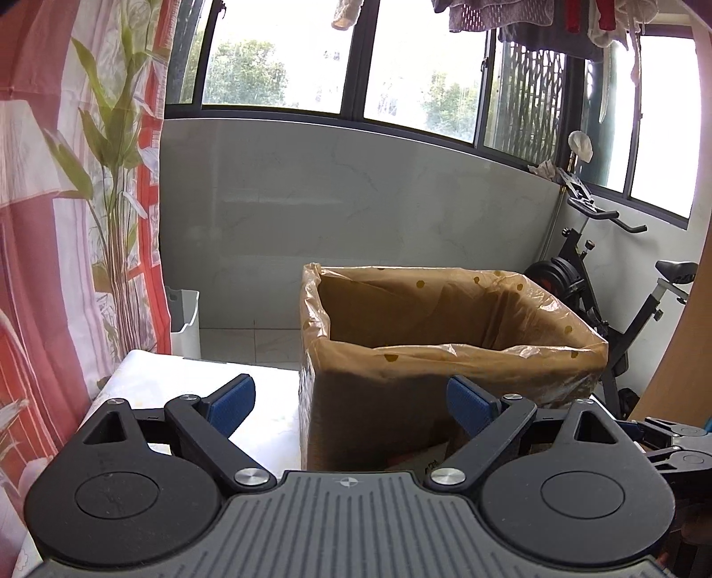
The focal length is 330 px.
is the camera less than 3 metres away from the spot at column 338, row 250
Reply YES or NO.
YES
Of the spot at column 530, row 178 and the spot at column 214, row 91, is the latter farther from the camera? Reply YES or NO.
NO
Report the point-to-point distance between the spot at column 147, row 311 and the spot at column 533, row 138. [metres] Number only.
2.25
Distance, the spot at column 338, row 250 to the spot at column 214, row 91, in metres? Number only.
0.98
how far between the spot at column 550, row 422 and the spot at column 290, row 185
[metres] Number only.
1.42
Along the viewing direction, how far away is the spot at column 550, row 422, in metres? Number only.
0.08
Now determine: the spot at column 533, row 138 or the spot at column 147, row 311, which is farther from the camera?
spot at column 533, row 138
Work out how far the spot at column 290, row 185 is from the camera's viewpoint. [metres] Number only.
1.37
